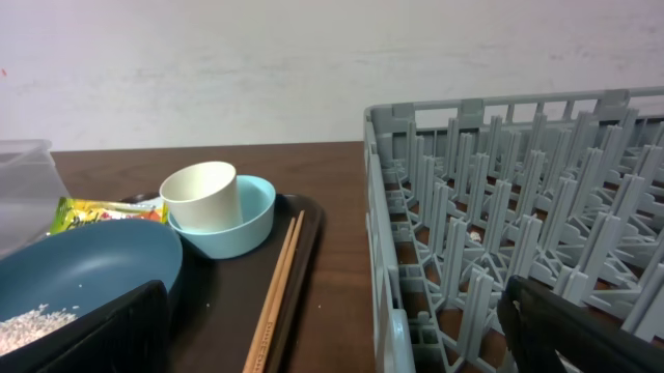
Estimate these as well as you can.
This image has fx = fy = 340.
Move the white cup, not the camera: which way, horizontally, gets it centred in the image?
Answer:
right
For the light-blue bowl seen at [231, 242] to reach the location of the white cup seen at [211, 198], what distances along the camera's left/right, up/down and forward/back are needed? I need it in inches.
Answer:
left: 0.5, then up: 1.9, then back: 1.0
